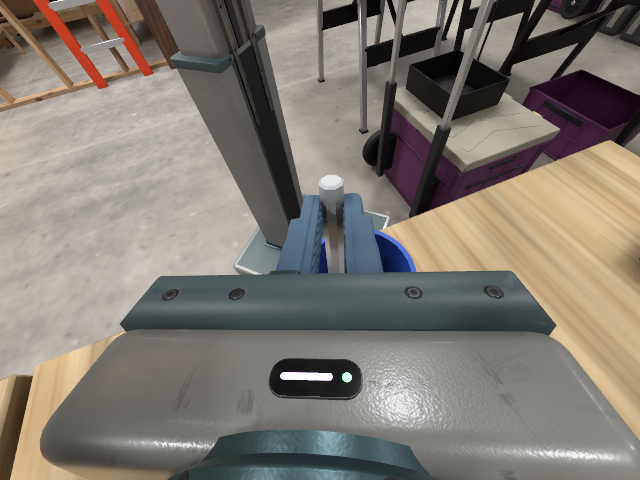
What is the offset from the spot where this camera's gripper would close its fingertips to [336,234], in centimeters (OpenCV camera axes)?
(0.2, 1.7, 0.4)

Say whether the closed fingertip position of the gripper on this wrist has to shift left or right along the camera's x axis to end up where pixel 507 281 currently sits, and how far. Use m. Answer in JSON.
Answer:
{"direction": "right", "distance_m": 0.044}

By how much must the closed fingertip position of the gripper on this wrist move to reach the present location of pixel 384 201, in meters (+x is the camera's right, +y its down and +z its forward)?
(0.349, -0.193, 1.246)

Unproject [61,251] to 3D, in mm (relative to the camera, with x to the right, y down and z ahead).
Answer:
(-1474, 66, 1448)

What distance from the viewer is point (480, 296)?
0.219ft

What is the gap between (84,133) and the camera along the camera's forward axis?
2.106 metres

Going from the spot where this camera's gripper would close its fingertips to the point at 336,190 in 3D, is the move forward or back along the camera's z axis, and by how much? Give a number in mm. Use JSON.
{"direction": "back", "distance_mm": 21}

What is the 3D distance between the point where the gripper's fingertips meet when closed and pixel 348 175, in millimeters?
1440

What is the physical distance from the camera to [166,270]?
51.54 inches

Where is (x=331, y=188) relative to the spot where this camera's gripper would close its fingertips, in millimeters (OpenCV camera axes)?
(-2, -8, -22)

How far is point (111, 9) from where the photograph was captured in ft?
7.086

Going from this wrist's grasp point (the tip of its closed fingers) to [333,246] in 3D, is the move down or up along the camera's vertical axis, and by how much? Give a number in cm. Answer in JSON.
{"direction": "down", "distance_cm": 2.5}

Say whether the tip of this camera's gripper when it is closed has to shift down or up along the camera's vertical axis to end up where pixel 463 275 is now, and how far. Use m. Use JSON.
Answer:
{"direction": "down", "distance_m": 0.031}

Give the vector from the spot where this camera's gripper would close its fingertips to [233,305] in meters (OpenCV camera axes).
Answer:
(-0.033, 0.039, -0.091)

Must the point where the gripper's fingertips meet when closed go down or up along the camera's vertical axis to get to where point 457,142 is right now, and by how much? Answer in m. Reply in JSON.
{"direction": "up", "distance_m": 0.340}

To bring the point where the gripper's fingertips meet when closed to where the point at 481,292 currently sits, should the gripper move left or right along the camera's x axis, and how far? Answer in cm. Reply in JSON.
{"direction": "right", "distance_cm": 3.5}

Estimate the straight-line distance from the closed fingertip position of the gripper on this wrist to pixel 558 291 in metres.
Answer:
0.284

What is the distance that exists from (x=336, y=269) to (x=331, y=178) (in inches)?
2.99
